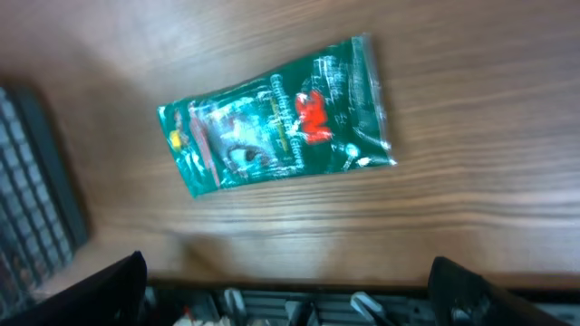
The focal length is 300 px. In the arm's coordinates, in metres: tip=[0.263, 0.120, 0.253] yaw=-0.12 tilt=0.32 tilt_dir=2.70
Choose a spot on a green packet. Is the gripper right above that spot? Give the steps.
Green packet: at (293, 123)
Spot straight below the gripper: (358, 123)
Gap right in the image ≈ -0.074 m
Gap up in the image ≈ -0.005 m
Image right, in the arm's axes = (cos(yaw), sin(yaw)) = (cos(-0.12), sin(-0.12)) = (0.993, -0.120)
Image up, in the arm's axes = (-sin(yaw), cos(yaw)) = (0.120, 0.993)
Move = gap right · image right + gap up · image up = -0.074 · (0.993, -0.120) + (-0.005) · (0.120, 0.993) = (-0.074, 0.004) m
Target = tip + move = (0.263, 0.120) + (-0.074, 0.004) = (0.189, 0.124) m
Length of the move = √((-0.074)² + 0.004²) = 0.074 m
Lined up (within 0.02 m)? 0.074 ≥ 0.02, so no
